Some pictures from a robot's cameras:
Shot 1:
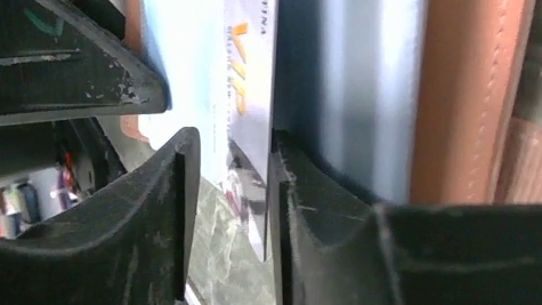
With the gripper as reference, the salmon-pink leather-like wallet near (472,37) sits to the right.
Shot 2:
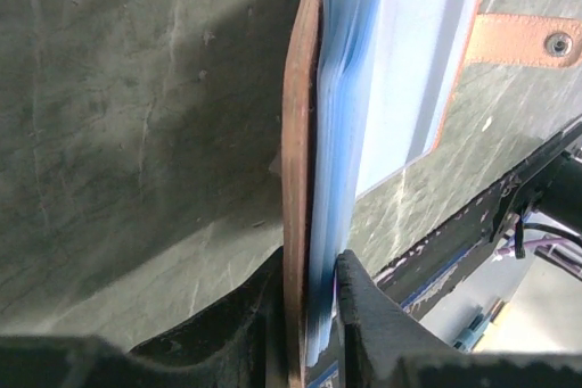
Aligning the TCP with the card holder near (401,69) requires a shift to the right.
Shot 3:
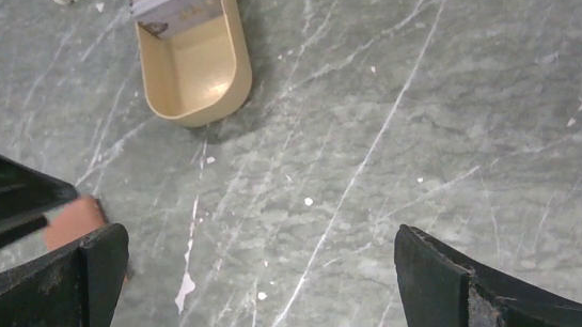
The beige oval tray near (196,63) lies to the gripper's left.
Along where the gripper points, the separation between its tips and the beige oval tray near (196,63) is 12.8in.
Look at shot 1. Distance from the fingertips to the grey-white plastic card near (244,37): 1.6in.
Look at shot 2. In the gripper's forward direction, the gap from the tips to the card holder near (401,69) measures 2.4in.
